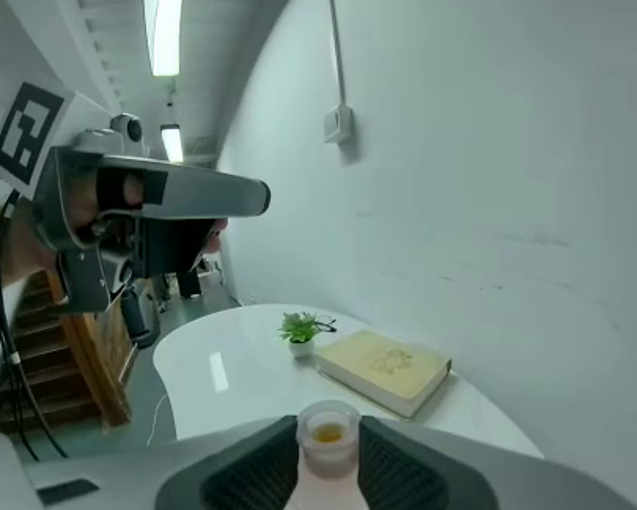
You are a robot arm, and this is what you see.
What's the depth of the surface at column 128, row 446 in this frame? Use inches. Depth: 39 inches.
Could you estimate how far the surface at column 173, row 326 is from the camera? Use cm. Close to 292 centimeters.
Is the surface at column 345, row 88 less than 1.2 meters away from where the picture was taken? yes
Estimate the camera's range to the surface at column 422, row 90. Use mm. I'd estimate 427 millimeters.
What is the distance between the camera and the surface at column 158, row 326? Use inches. The depth is 105 inches.
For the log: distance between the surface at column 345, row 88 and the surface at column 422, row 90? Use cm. My estimate is 29 centimeters.
